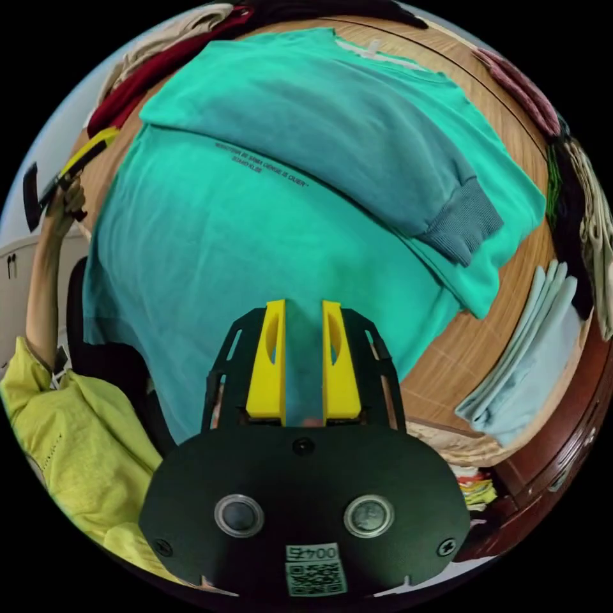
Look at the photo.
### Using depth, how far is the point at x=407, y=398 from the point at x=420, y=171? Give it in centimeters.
36.2 cm

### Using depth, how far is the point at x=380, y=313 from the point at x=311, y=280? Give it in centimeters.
10.0 cm

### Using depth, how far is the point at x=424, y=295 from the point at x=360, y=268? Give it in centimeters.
9.9 cm

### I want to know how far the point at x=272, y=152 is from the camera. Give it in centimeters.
17.2 cm

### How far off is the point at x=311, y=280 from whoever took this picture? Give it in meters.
0.221 m

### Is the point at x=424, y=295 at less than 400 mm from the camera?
yes

